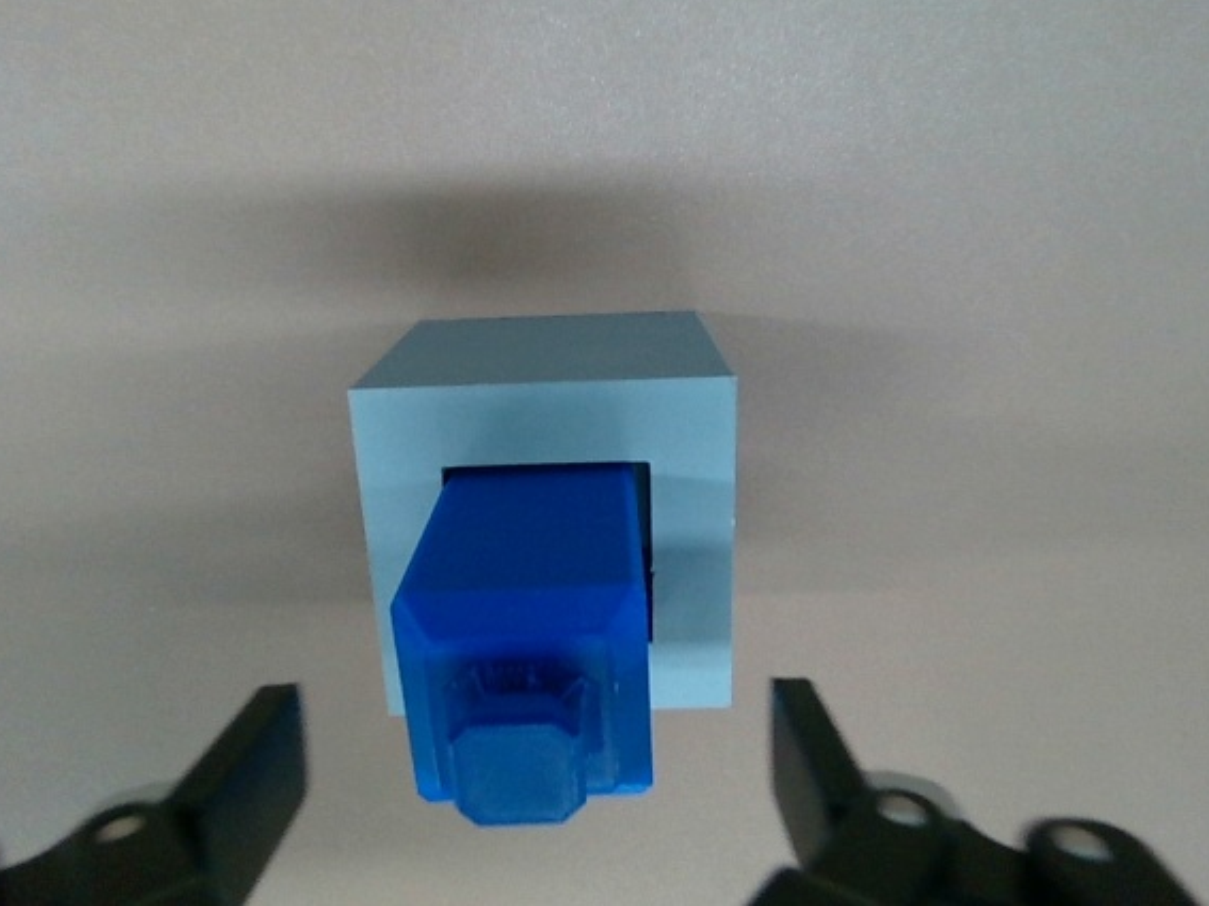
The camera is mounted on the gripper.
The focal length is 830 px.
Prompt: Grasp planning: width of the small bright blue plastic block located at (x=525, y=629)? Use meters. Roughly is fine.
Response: 0.04m

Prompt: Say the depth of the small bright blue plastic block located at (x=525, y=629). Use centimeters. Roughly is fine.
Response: 14cm

